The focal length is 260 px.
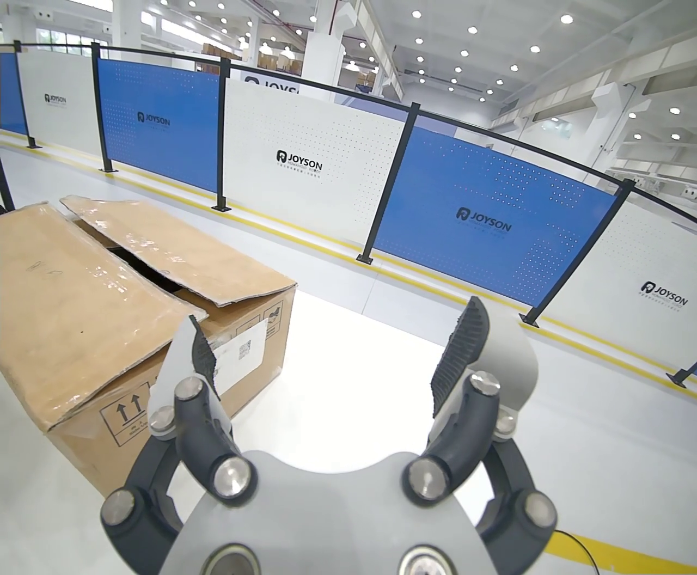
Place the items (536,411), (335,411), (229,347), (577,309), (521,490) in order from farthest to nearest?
(577,309), (536,411), (335,411), (229,347), (521,490)

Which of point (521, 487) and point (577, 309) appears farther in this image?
point (577, 309)

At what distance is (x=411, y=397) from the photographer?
0.415m

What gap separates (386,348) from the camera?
0.495m

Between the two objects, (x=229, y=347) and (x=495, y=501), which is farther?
(x=229, y=347)

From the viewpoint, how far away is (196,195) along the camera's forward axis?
2566 millimetres

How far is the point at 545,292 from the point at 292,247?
205.2 centimetres

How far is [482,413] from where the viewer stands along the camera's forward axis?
7.1 cm

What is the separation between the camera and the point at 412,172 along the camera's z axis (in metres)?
1.963

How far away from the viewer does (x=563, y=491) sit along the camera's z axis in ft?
3.180

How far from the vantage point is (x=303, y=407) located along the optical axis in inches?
14.22

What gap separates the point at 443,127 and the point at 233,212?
1891 mm

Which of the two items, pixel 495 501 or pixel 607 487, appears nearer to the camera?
pixel 495 501

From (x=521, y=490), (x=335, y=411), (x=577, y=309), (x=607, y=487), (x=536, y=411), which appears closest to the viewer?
(x=521, y=490)

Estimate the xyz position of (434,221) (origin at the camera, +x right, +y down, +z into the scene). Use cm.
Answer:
(70.2, -50.0, 206.3)

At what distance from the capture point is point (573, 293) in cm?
195.3

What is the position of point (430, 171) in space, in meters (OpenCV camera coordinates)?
(0.630, -0.836, 1.918)

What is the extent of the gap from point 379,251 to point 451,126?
1098mm

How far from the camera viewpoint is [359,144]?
1.988 meters

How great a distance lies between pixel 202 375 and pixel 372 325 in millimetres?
464

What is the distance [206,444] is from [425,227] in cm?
221.2

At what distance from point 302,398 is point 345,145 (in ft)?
6.750

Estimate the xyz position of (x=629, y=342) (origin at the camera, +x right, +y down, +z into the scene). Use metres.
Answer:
(2.260, 0.447, 1.949)
